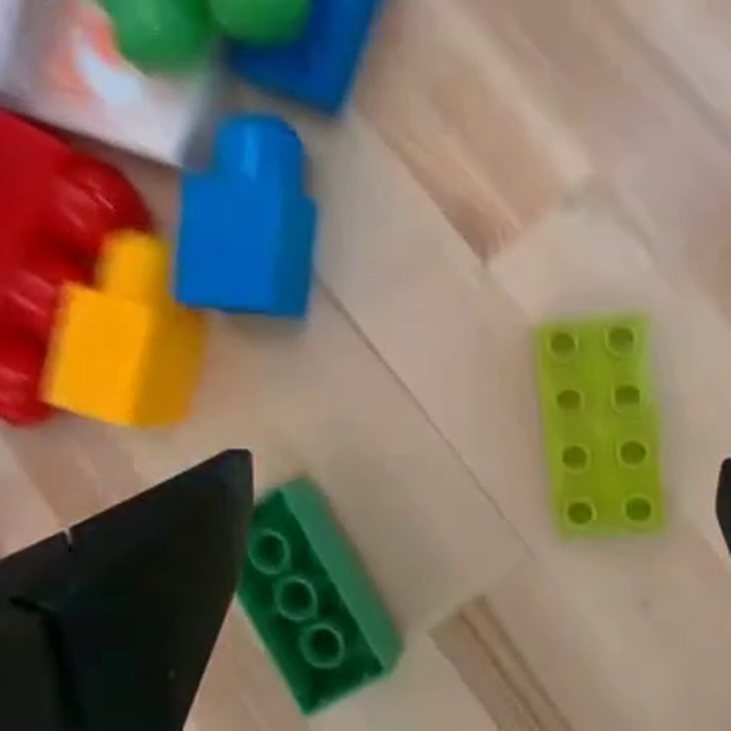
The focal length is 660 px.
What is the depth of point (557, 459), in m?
0.189
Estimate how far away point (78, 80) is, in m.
0.215
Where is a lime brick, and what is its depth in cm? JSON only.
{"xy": [602, 423], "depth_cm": 18.8}
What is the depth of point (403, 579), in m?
0.212
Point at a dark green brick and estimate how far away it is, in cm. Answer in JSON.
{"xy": [309, 600], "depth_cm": 19.7}
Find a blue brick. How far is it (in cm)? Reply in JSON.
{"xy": [244, 216], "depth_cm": 18.9}
